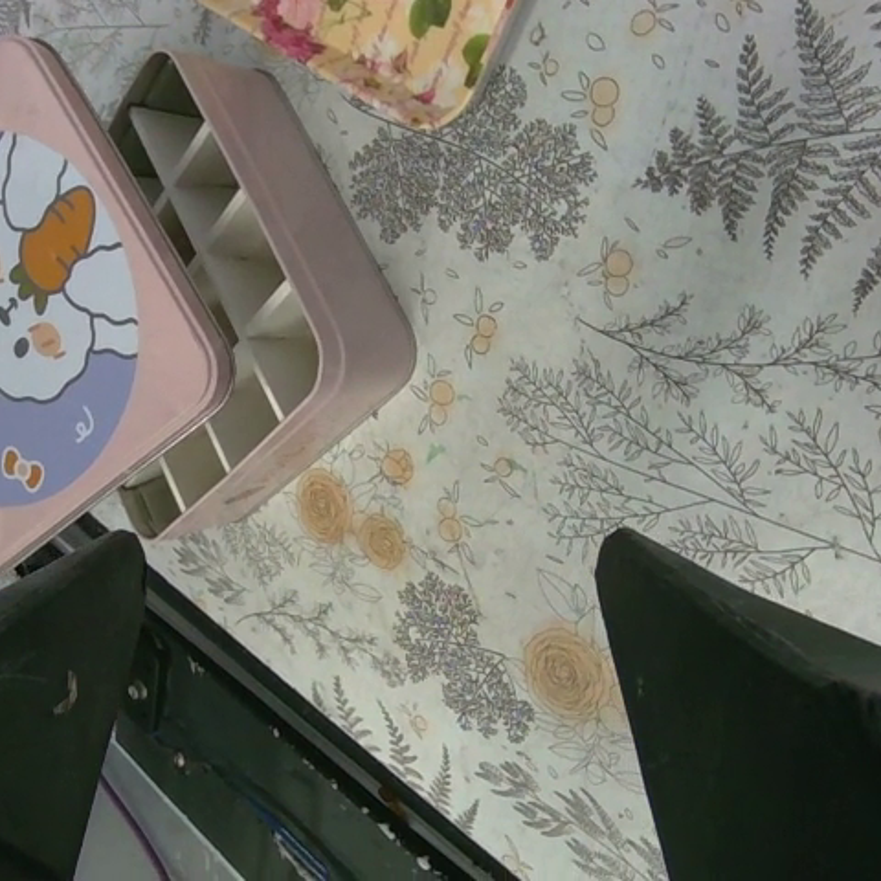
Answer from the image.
<question>If you had to point to where the lid seen at 66,356 isn't, would you point right or left of centre?</question>
<answer>right</answer>
<question>Going by the picture, should the lid seen at 66,356 be shifted left or right to make it less off-centre?</question>
<answer>right</answer>
